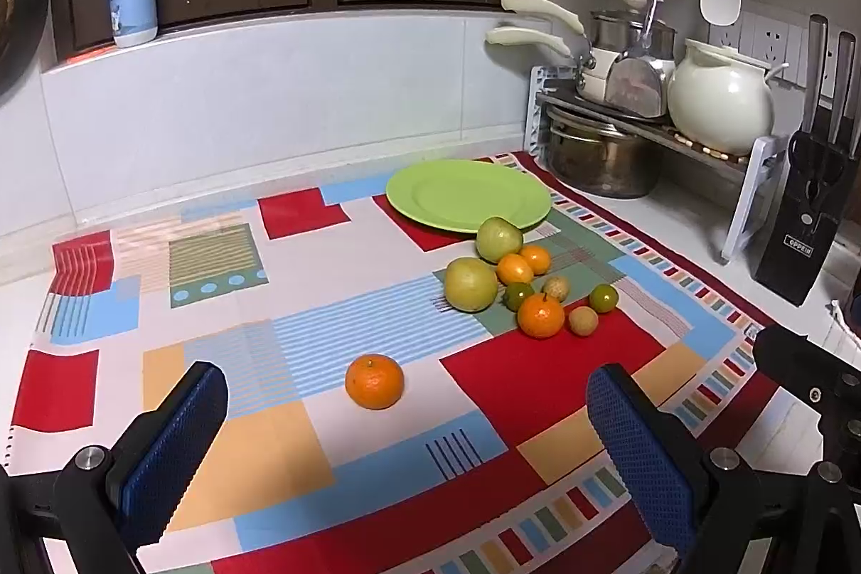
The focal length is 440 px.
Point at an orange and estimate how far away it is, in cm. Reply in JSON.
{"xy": [374, 379], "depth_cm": 29.2}
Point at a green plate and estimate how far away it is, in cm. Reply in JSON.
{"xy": [456, 196], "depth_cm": 59.8}
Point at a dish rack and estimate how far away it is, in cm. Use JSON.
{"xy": [757, 173], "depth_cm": 37.9}
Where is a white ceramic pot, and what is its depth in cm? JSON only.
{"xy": [722, 106], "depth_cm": 40.2}
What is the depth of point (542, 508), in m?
0.227
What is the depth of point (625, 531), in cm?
20.3
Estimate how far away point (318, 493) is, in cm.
23.9
